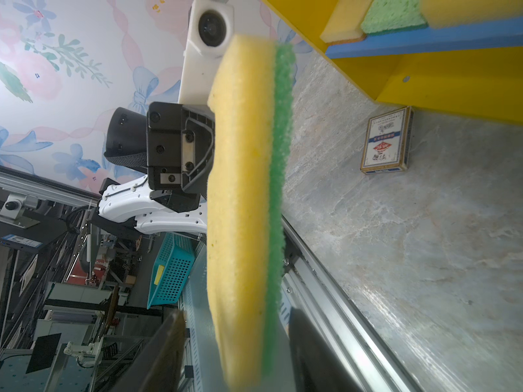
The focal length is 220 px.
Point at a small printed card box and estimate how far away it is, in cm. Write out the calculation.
Pixel: (385, 141)
Edges: (383, 172), (389, 111)
Apparent size = √((389 - 383)² + (172 - 111)²) = 61 px
Physical size ≈ 9.2 cm
Distance = focal length × physical size / apparent size = 220 × 9.2 / 61 = 33.2 cm
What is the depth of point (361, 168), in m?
0.353
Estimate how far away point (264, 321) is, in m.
0.077
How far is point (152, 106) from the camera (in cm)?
17.1
